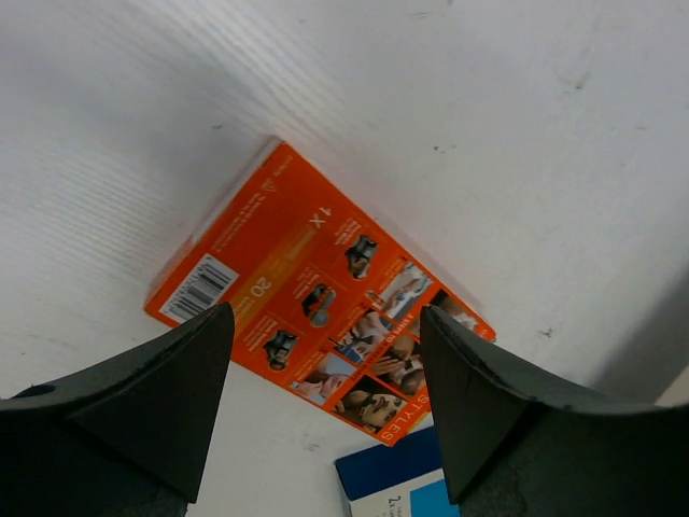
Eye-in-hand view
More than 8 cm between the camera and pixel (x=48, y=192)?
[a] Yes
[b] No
[a]
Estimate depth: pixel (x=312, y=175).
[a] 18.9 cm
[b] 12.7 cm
[a]
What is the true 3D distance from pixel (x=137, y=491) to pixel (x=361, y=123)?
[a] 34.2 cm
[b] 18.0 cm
[b]
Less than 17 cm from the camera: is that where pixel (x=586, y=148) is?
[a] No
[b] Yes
[a]
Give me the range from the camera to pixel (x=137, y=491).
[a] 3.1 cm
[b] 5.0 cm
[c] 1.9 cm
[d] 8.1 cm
[d]
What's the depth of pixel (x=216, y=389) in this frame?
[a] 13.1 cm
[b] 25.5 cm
[a]
